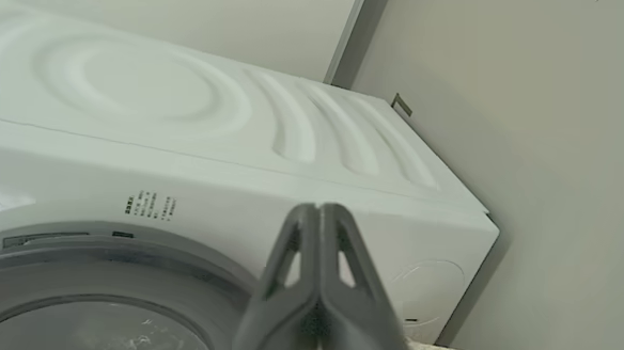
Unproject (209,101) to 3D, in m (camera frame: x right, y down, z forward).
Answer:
(-0.133, -0.094, 0.683)

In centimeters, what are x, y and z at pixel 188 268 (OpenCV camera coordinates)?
(-12.2, 9.2, 50.3)

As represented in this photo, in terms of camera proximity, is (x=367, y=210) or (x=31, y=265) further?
(x=367, y=210)

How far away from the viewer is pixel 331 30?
1.043 meters

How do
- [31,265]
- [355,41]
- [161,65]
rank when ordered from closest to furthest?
[31,265], [161,65], [355,41]

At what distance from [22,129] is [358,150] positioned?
391mm

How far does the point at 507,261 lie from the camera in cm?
63.5

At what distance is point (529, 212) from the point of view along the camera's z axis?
625mm

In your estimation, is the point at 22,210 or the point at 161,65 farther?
the point at 161,65

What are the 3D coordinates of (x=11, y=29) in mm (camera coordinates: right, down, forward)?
(-380, -184, 659)

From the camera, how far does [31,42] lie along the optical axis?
0.649 meters

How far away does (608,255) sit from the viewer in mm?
514

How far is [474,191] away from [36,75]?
56.7 cm

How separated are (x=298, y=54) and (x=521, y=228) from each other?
0.590 meters

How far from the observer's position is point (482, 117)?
75.8 cm

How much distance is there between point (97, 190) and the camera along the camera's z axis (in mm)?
479

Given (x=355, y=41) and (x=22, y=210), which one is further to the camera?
(x=355, y=41)

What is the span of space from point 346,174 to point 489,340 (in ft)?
0.879

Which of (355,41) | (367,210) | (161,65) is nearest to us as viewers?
(367,210)

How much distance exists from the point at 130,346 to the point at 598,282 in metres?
0.524

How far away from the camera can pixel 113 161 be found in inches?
19.06

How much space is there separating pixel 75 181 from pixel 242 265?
0.600 ft

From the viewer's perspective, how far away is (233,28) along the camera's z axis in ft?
3.291
